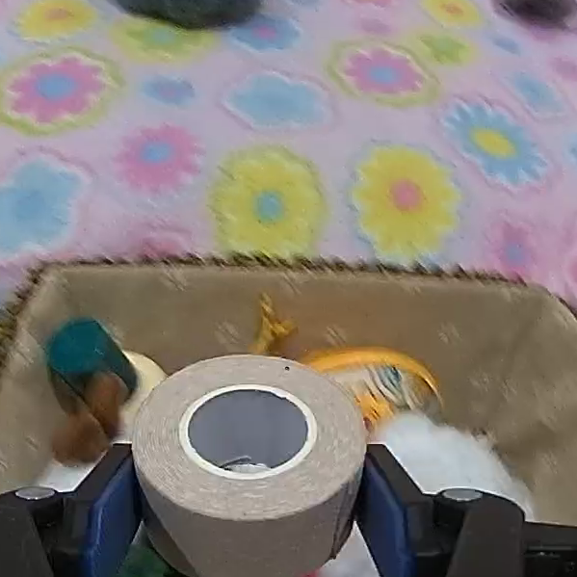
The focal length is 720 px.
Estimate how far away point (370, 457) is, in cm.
13.7
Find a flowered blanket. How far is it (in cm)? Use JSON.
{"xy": [152, 129], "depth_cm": 32.7}
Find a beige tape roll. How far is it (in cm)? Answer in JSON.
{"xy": [249, 485], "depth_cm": 12.7}
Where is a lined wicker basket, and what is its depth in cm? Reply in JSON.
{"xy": [547, 360], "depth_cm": 29.6}
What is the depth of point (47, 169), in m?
0.307
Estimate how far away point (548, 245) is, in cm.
32.6
